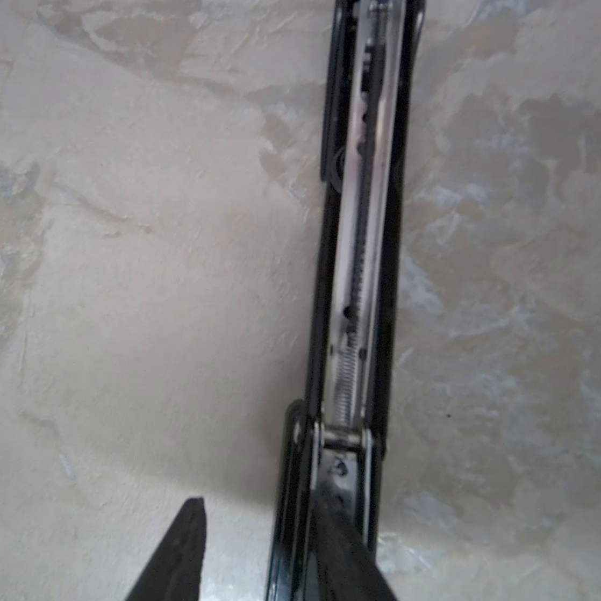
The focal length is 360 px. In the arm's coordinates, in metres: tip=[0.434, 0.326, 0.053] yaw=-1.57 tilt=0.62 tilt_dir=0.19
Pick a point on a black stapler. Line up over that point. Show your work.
Black stapler: pixel (359, 251)
Spot straight below the gripper: (269, 487)
Gap right in the picture ~ 0.030 m
Gap up in the picture ~ 0.072 m
Picture right, in the arm's axes = (cos(yaw), sin(yaw)) = (cos(-1.57), sin(-1.57)) = (0.001, -1.000)
Picture up, in the arm's axes = (-sin(yaw), cos(yaw)) = (1.000, 0.001)
Move = gap right * picture right + gap up * picture up = 0.030 * (0.001, -1.000) + 0.072 * (1.000, 0.001) = (0.072, -0.030) m
Target = tip + move = (0.434, 0.326) + (0.072, -0.030) = (0.506, 0.296) m
Distance to move = sqrt(0.072**2 + (-0.030)**2) = 0.078 m
Lined up before moving (within 0.02 m)? 0.078 >= 0.02, so no
